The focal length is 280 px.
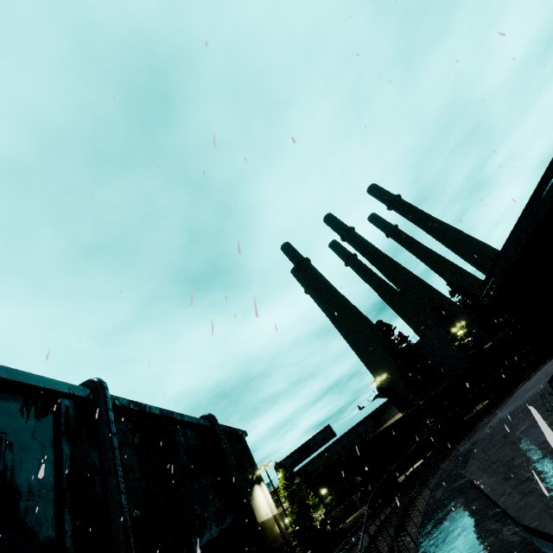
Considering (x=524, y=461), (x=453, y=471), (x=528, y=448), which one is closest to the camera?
(x=524, y=461)

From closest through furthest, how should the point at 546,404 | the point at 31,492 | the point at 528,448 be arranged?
the point at 528,448 → the point at 31,492 → the point at 546,404

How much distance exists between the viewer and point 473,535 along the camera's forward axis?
809 cm

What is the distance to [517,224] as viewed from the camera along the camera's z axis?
12.7ft

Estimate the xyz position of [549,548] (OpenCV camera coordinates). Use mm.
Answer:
(5869, 5851, 5953)

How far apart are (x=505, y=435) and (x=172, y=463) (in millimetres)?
23445

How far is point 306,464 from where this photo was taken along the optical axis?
39.8 meters

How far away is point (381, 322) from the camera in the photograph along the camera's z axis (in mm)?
52250

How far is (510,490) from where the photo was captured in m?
8.51

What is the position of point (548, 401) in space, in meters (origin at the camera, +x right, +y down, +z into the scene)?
(14.57, 6.70, 14.83)

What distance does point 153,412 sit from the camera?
23.9 m

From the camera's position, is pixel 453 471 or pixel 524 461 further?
pixel 453 471

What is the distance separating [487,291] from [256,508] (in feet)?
127

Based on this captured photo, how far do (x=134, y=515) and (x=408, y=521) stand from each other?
629 inches

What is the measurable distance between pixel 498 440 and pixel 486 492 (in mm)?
7360

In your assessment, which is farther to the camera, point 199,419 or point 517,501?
point 199,419

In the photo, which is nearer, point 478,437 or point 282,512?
point 478,437

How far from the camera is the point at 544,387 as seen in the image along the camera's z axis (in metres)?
19.0

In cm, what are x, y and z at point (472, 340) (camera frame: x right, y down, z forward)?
(3132, 1030, 4425)

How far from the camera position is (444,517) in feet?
36.7

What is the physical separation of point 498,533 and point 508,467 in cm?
381

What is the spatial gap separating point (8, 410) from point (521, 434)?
25.6 metres

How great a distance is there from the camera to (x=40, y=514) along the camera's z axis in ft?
42.4
